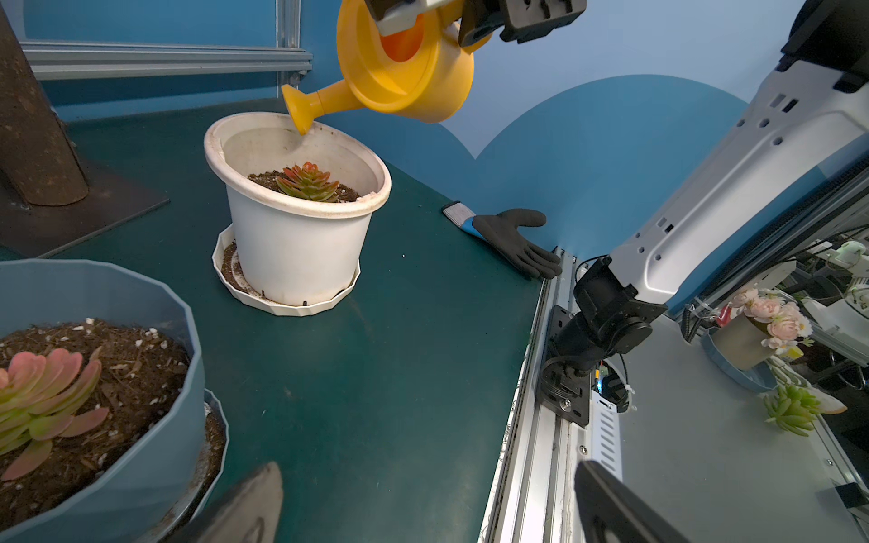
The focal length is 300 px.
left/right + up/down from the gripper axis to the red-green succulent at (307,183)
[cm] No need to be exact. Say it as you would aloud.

left twelve centimetres / up four centimetres

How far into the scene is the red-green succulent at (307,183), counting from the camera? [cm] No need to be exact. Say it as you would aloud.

thirty centimetres

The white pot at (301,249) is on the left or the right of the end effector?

left

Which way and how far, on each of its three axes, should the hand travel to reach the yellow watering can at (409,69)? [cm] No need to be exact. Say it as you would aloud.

left two centimetres / up thirteen centimetres / forward twenty-three centimetres

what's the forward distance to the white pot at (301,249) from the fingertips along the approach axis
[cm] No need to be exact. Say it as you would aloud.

twenty-one centimetres

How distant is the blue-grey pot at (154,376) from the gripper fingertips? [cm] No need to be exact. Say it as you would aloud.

eighteen centimetres

